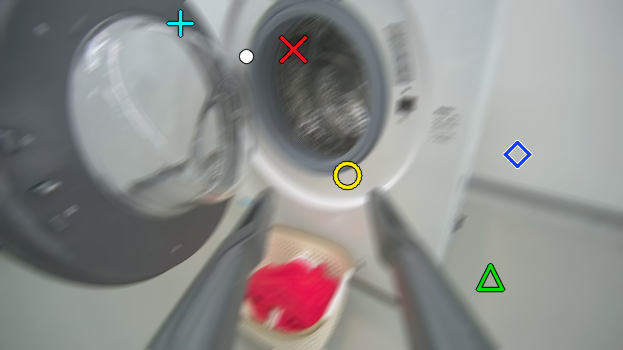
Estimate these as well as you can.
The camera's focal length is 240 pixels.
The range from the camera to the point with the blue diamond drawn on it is 725 mm.
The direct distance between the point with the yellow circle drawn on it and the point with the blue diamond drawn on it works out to 637 mm.
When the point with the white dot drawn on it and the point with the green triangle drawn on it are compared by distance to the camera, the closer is the point with the white dot drawn on it.
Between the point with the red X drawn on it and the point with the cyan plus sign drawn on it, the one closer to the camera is the point with the cyan plus sign drawn on it.
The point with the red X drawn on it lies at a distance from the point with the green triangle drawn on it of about 706 mm.
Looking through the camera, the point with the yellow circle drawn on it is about 460 mm away.
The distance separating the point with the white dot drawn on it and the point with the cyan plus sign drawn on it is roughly 169 mm.
